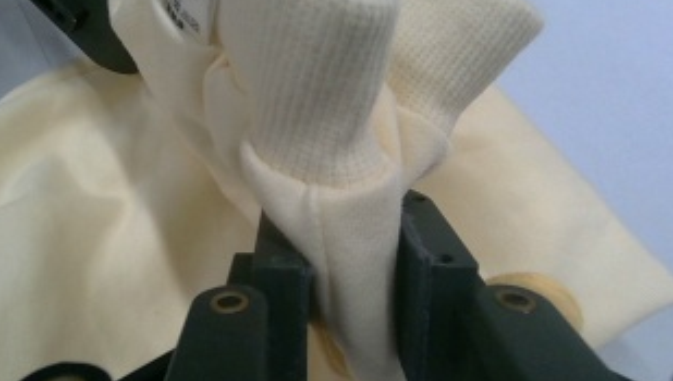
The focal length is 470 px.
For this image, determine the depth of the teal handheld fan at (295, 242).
No teal handheld fan in this image

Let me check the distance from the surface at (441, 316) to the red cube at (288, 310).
No red cube in this image

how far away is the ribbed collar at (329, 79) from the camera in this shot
6.8 cm

